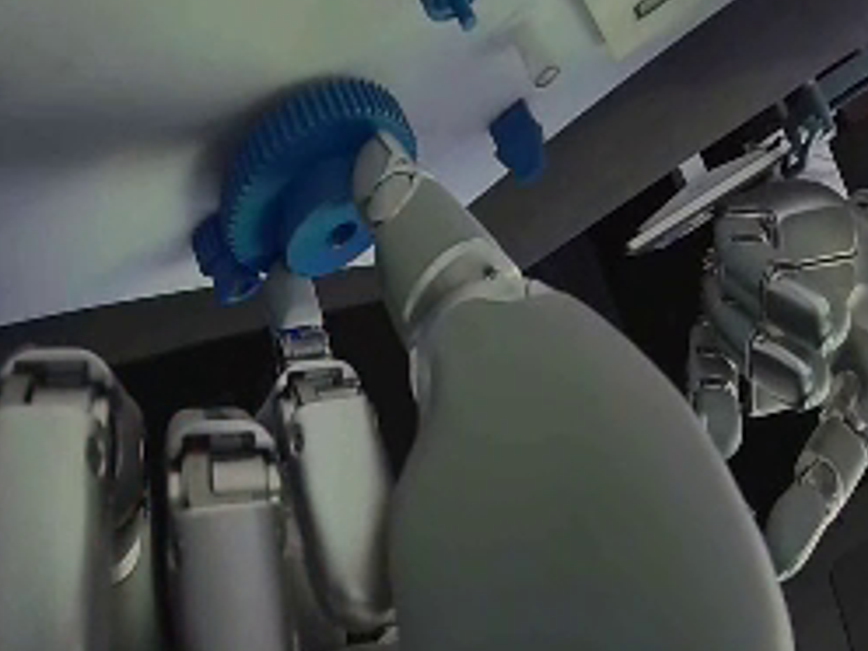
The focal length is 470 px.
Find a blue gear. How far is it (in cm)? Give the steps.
Pixel: (288, 197)
Endpoints: (265, 274), (360, 83)
Apparent size = sqrt((360 - 265)^2 + (274 - 83)^2) = 213 px
True size ≈ 5.6 cm
Distance = focal length * true size / apparent size = 470 * 5.6 / 213 = 12.4 cm
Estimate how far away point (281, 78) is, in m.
0.107
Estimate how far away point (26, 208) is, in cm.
9.0
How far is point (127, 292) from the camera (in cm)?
15.4
